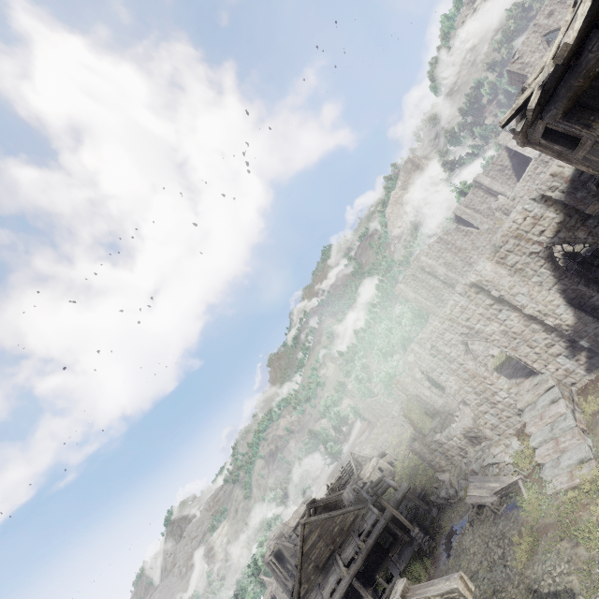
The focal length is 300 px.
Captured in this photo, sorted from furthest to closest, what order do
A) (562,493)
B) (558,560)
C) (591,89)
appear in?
(562,493), (558,560), (591,89)

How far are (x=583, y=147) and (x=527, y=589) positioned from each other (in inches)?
596

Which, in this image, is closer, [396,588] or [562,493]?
[396,588]

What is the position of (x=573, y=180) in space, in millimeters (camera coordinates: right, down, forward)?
(11354, -4949, 12422)

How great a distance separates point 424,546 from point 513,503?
282 inches

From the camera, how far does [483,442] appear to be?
19312mm

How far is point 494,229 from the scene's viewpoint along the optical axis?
31.9m

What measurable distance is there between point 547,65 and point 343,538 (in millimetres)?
28609

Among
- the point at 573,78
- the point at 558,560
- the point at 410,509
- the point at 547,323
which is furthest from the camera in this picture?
the point at 410,509

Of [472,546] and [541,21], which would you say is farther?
[541,21]

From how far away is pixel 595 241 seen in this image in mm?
12930

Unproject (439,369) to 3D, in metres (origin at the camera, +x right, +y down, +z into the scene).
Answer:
(9.21, 4.59, 19.70)

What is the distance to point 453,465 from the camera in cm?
2142

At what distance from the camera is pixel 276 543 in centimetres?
5106

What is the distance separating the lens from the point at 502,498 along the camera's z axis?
15727 mm

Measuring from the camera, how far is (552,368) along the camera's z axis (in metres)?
15.7

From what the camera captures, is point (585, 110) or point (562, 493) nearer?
point (585, 110)

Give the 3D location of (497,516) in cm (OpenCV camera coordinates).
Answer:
(998, 1093, 1510)

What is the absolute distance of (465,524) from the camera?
56.0 ft

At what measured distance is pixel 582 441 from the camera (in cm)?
1282

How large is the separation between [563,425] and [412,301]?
1071 inches

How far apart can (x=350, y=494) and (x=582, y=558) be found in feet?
77.1

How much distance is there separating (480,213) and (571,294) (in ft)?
100
